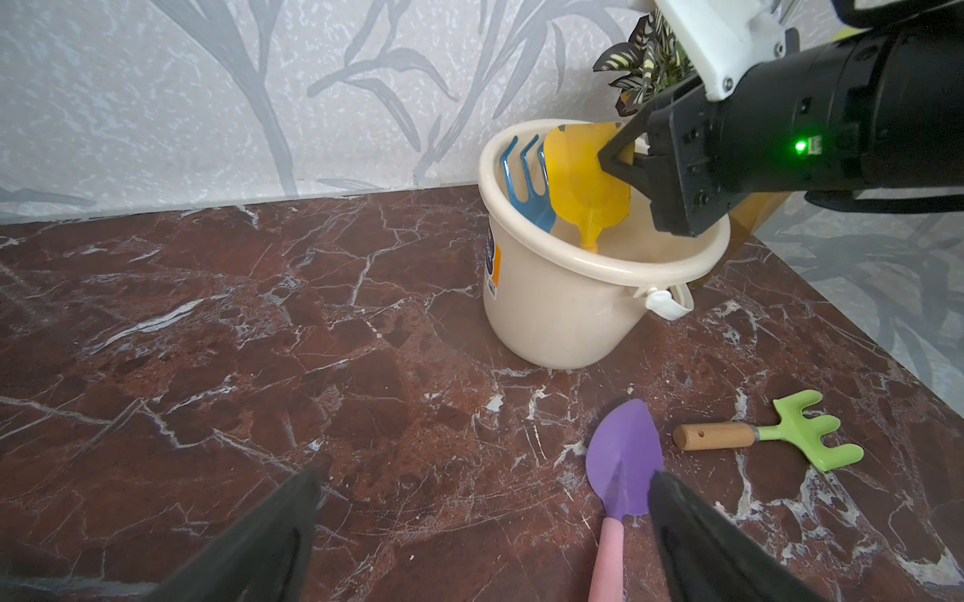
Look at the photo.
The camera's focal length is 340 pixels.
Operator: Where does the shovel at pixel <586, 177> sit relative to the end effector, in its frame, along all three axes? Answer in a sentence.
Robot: In the tool frame, the shovel at pixel <586, 177> is offset from the fingertips by 8.6 cm to the right, 4.7 cm up and 22.3 cm forward.
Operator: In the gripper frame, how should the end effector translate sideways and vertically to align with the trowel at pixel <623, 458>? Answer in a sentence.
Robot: To center the trowel at pixel <623, 458> on the tool axis, the gripper moves 14.0 cm to the right and 19.2 cm down.
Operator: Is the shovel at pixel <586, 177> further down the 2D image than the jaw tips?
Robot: No.
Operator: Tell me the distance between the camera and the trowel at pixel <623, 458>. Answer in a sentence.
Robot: The distance between the camera and the trowel at pixel <623, 458> comes out to 33.1 cm.
